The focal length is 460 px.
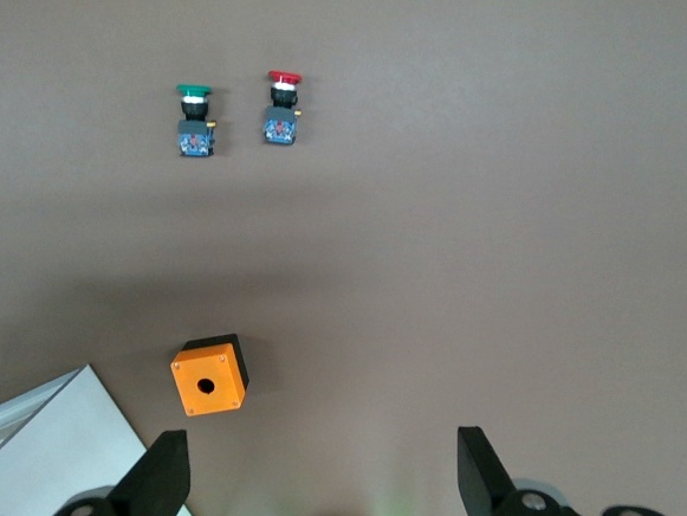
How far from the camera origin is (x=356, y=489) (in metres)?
0.697

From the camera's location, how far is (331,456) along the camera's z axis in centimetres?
68.0

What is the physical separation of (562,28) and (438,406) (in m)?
0.512

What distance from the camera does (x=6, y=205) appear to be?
0.577 m

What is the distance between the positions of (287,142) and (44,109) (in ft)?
0.957

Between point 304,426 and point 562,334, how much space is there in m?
0.391

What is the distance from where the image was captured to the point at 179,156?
563mm

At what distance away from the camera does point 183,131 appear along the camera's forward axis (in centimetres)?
52.9

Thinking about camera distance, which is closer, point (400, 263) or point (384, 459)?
point (400, 263)

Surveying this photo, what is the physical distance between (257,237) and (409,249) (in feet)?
0.647

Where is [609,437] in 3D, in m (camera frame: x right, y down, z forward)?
(0.404, 0.272, 0.673)

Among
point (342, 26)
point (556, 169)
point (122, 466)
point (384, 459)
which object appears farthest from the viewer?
point (384, 459)

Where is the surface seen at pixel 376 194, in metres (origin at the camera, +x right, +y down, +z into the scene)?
(0.042, -0.079, 0.577)

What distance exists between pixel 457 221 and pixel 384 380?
24.4cm

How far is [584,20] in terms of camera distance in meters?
0.523

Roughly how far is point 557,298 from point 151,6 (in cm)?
61.5

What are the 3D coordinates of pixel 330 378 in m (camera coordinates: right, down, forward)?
(-0.018, 0.170, 0.645)

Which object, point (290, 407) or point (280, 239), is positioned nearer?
point (280, 239)

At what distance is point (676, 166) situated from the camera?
567 millimetres

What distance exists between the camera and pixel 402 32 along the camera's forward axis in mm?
527

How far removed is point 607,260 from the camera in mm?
599

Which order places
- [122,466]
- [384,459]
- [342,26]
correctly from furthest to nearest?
[384,459] → [122,466] → [342,26]

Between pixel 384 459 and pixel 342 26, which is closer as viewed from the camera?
pixel 342 26
